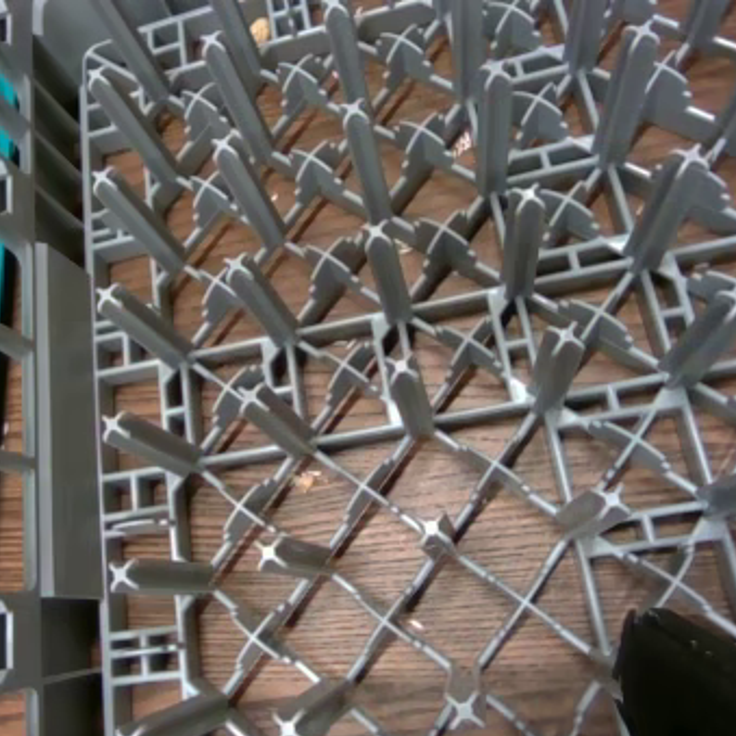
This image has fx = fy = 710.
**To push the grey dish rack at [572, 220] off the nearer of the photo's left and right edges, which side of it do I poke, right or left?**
left

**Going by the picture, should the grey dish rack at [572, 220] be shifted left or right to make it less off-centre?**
left

